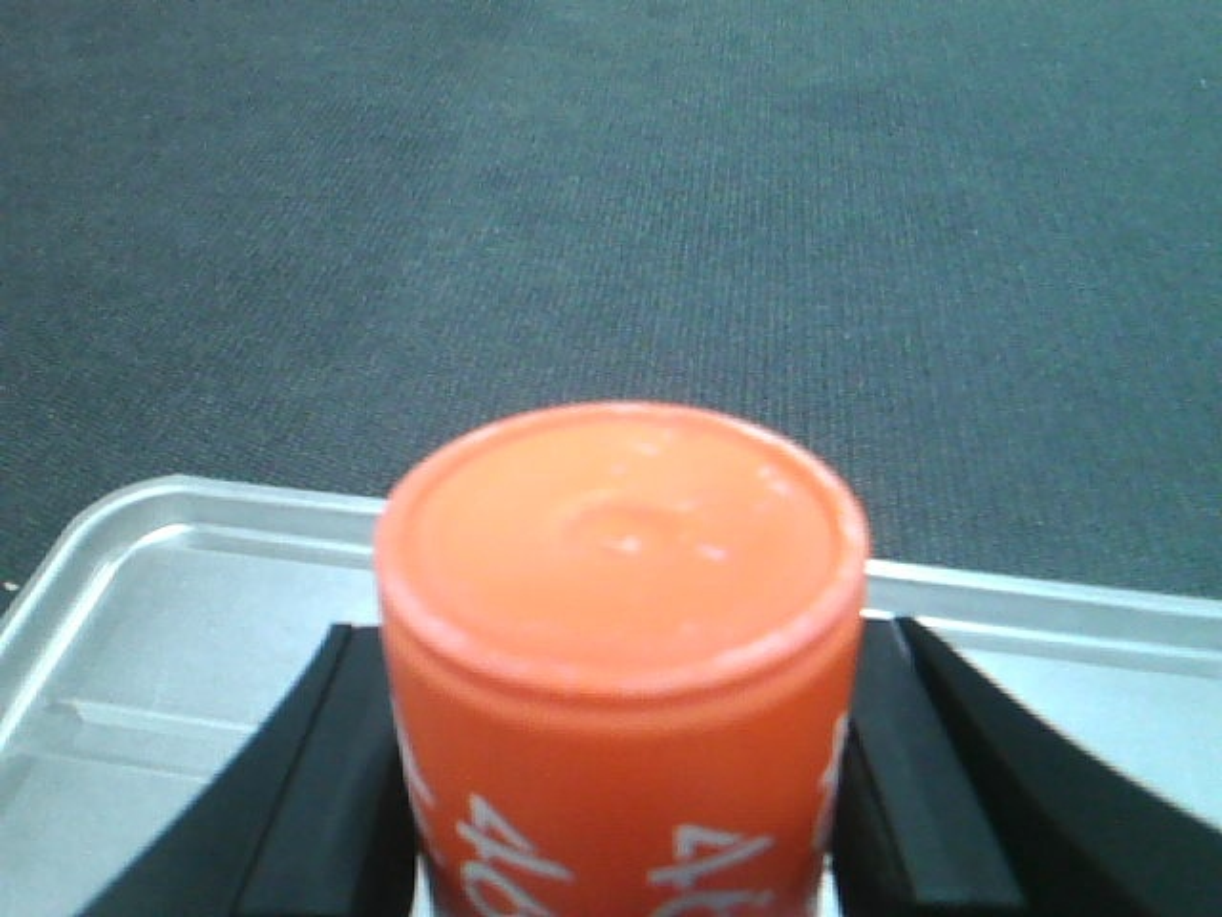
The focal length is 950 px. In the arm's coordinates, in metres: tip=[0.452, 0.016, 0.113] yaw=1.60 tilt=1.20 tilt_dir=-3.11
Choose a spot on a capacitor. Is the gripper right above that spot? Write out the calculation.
Capacitor: pixel (621, 575)
Going straight down, the gripper lands at: (613, 661)
Error right in the picture ≈ 0.000 m
Error up in the picture ≈ -0.019 m (as if seen from straight overhead; perspective puts the point's pixel above the landing spot)
Picture right, in the arm's axes = (cos(yaw), sin(yaw)) = (cos(1.60), sin(1.60)) = (-0.029, 1.000)
Picture up, in the arm's axes = (-sin(yaw), cos(yaw)) = (-1.000, -0.029)
Move = error right × picture right + error up × picture up = 0.000 × (-0.029, 1.000) + (-0.019) × (-1.000, -0.029) = (0.019, 0.001) m
New position = tip + move = (0.452, 0.016) + (0.019, 0.001) = (0.471, 0.017) m
Length of the move = √(0.019² + 0.001²) = 0.019 m
Lined up (within 0.02 m)? 0.019 < 0.02, so yes
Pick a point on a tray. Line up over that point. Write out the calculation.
Tray: pixel (174, 612)
Going straight down, the gripper lands at: (613, 661)
Error right in the picture ≈ -0.078 m
Error up in the picture ≈ 0.036 m
Picture right, in the arm's axes = (cos(yaw), sin(yaw)) = (cos(1.60), sin(1.60)) = (-0.029, 1.000)
Picture up, in the arm's axes = (-sin(yaw), cos(yaw)) = (-1.000, -0.029)
Move = error right × picture right + error up × picture up = -0.078 × (-0.029, 1.000) + 0.036 × (-1.000, -0.029) = (-0.034, -0.079) m
New position = tip + move = (0.452, 0.016) + (-0.034, -0.079) = (0.418, -0.063) m
Length of the move = √((-0.034)² + (-0.079)²) = 0.086 m
Lined up already (within 0.02 m)? 0.086 ≥ 0.02, so no
